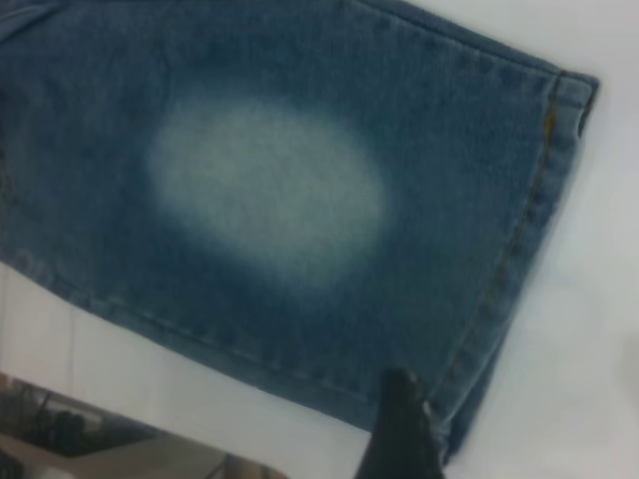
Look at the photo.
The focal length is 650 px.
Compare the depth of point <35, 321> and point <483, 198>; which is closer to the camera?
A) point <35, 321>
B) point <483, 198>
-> B) point <483, 198>
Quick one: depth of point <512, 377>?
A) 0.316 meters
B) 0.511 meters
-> A) 0.316 meters
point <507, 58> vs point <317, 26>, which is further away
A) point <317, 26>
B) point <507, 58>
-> A) point <317, 26>
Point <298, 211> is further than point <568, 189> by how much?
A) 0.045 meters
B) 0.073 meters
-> B) 0.073 meters
